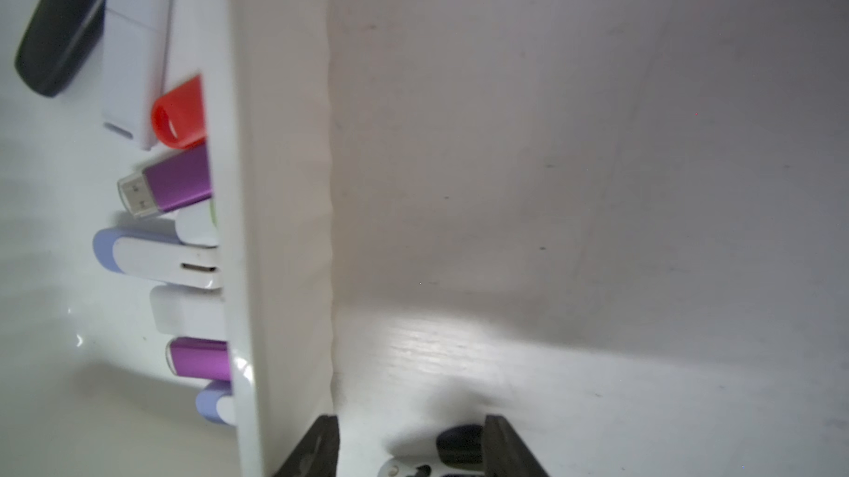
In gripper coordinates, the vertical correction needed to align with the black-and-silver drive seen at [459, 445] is 3.5 centimetres down.
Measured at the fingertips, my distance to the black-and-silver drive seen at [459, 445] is 4.7 centimetres.
